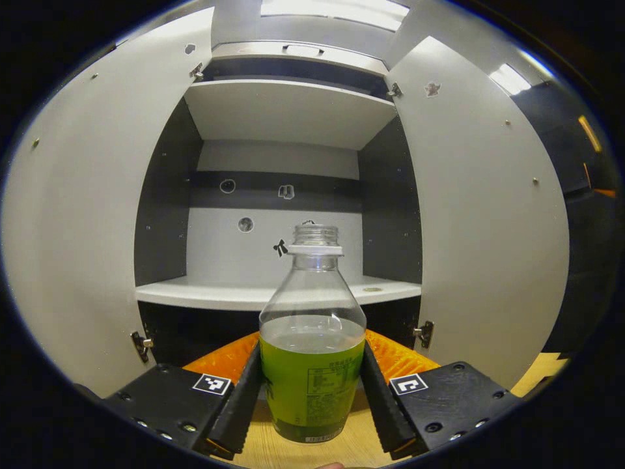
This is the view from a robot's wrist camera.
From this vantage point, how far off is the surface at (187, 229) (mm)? The camera is 489 mm from the surface at (187, 229).
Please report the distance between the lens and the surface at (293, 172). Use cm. Its depth is about 57 cm.
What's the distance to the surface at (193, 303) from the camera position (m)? Its depth is about 0.23 m.
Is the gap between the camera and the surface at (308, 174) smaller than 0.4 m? no
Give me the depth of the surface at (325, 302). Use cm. Roughly 10 cm from the viewpoint.
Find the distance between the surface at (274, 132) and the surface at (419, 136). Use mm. Looks like 380 mm.
